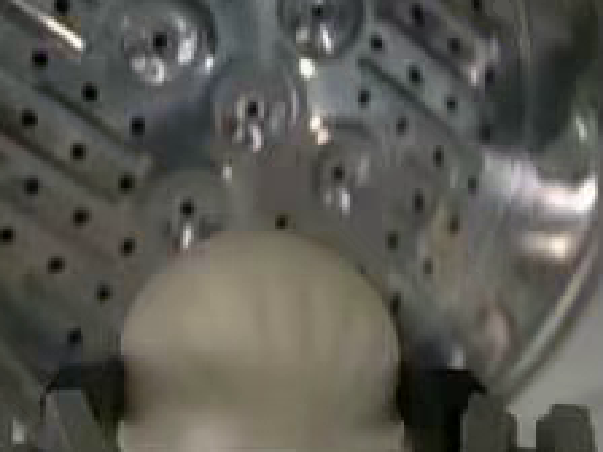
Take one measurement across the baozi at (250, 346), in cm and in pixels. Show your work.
Real span ≈ 7.1 cm
Opposite edges: (123, 345), (400, 349)
Apparent span = sqrt((400 - 123)^2 + (349 - 345)^2) = 277 px
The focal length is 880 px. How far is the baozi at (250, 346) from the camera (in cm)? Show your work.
Depth = focal length * real span / apparent span = 880 * 7.1 / 277 = 22.6 cm
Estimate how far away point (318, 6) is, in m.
0.39
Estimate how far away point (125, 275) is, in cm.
38.4
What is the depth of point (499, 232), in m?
0.41
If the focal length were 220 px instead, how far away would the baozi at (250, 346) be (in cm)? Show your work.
Depth = focal length * real span / apparent span = 220 * 7.1 / 277 = 5.6 cm
